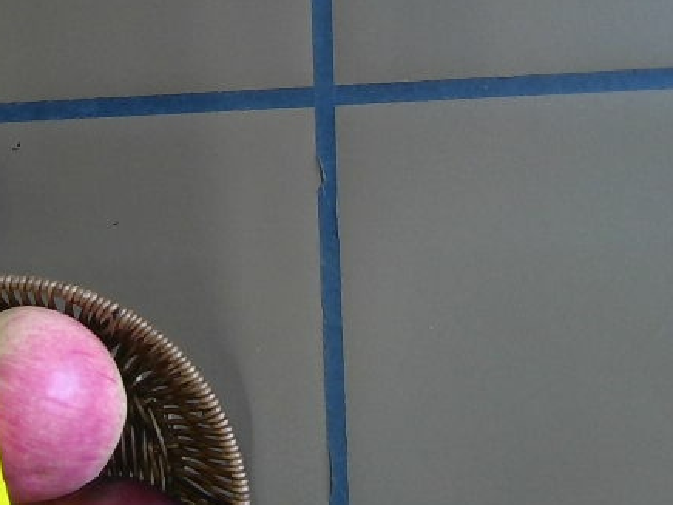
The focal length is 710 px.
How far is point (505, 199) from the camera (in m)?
0.354
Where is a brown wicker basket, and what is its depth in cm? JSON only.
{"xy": [178, 445], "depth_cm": 36.0}
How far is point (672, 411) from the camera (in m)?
0.356
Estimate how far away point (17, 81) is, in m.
0.367
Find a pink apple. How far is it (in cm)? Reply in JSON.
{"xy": [54, 386], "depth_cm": 29.0}
